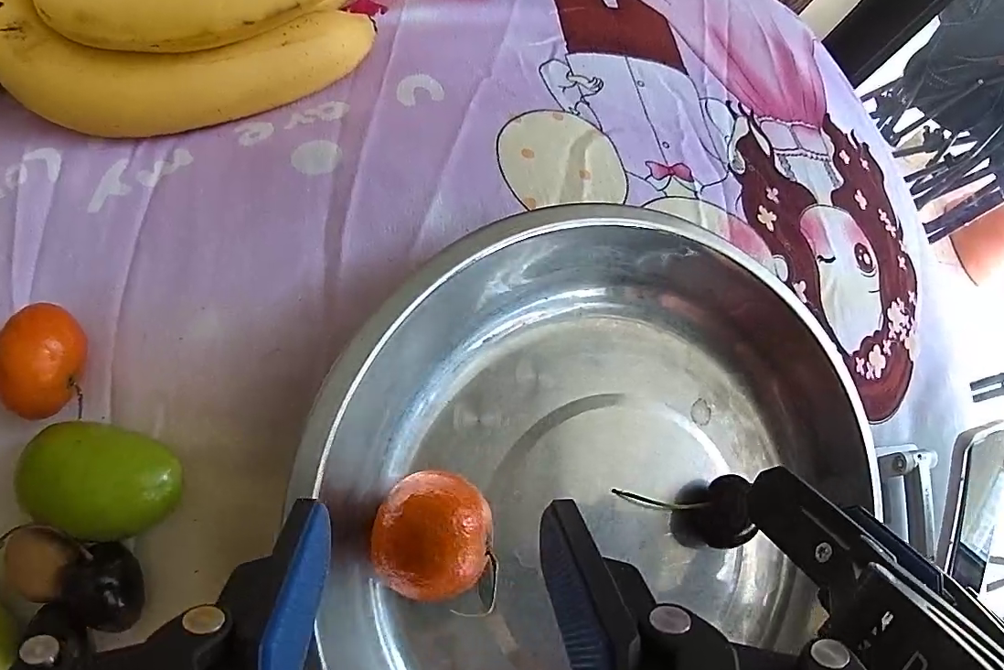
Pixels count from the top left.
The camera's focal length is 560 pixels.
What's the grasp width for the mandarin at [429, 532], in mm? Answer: 33 mm.
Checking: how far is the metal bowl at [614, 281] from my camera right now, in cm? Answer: 19.7 cm.
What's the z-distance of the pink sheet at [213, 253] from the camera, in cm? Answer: 17.9 cm.
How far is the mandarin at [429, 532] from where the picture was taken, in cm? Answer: 14.1 cm.
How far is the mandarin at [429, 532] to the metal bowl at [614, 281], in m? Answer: 0.116 m.
